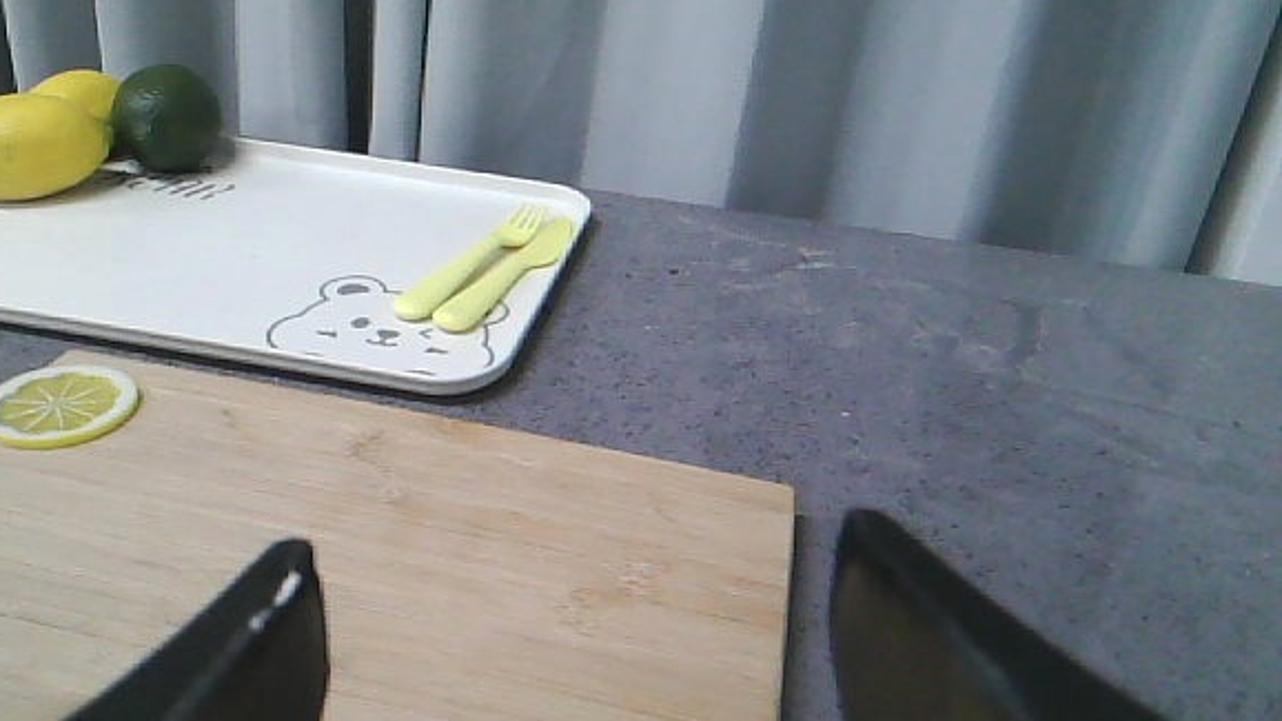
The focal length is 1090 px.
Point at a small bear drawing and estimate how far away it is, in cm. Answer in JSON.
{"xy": [353, 327], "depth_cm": 56.0}
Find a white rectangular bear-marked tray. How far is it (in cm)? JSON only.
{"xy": [273, 256], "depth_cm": 62.8}
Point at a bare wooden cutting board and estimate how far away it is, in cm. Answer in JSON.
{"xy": [560, 611], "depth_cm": 36.7}
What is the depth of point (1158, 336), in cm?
62.1
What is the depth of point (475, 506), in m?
0.41
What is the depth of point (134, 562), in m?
0.37
